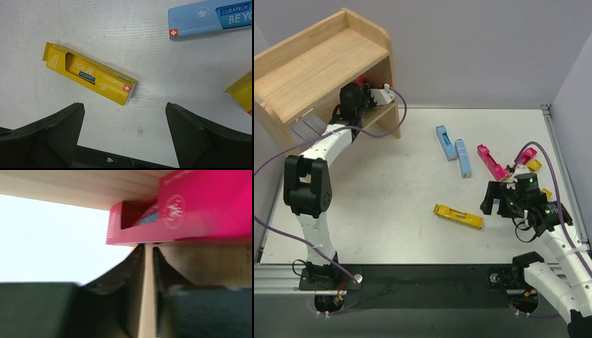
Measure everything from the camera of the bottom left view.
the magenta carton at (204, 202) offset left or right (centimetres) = right: 2.5
